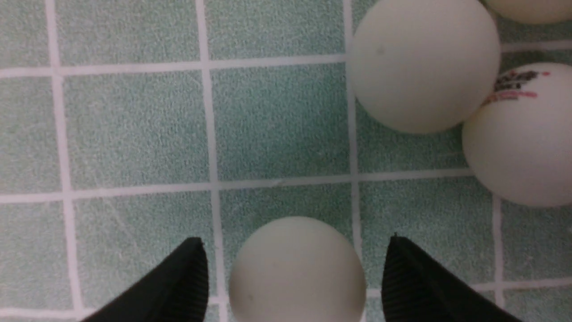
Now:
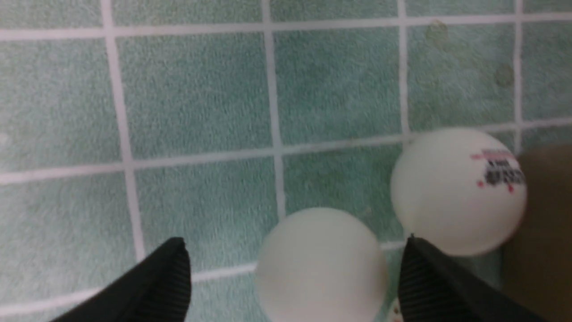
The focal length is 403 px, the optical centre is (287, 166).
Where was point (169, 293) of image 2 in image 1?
on the gripper
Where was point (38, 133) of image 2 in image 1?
out of view
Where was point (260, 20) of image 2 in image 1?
out of view
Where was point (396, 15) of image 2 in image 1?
out of view
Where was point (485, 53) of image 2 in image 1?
out of view
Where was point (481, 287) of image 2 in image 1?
on the gripper
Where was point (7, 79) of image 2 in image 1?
out of view
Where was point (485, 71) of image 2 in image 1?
out of view
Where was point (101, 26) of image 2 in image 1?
out of view
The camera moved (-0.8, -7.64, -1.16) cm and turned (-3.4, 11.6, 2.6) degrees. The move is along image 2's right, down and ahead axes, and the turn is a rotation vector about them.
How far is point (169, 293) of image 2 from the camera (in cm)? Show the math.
Match in image 1: it moves with the camera, so can't triangulate
Depth by eye ≈ 9.9 cm
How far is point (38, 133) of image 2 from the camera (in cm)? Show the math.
Match in image 1: out of view, so can't triangulate
Depth by eye ≈ 11.9 cm
